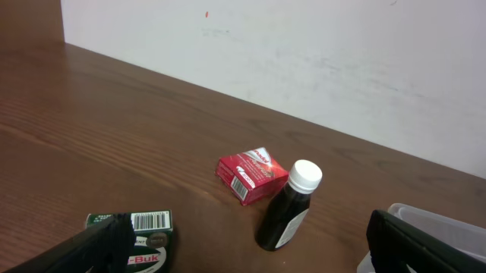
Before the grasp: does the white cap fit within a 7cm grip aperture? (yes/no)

Yes.

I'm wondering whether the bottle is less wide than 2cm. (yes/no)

No.

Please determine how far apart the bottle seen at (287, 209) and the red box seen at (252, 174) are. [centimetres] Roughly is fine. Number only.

9

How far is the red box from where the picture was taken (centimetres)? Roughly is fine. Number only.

33

